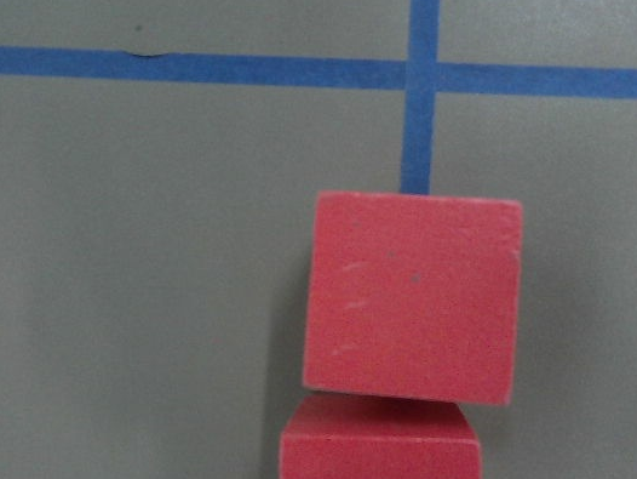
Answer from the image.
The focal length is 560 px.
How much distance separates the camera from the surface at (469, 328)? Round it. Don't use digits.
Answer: Thirteen centimetres.
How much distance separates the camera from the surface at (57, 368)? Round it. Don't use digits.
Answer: Twenty centimetres.
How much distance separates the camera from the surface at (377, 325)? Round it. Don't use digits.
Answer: Fourteen centimetres.
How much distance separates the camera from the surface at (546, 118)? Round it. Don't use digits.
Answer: Eighteen centimetres.
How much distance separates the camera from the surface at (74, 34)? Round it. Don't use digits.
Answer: Twenty-one centimetres.
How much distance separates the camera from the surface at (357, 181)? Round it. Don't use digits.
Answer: Nineteen centimetres.
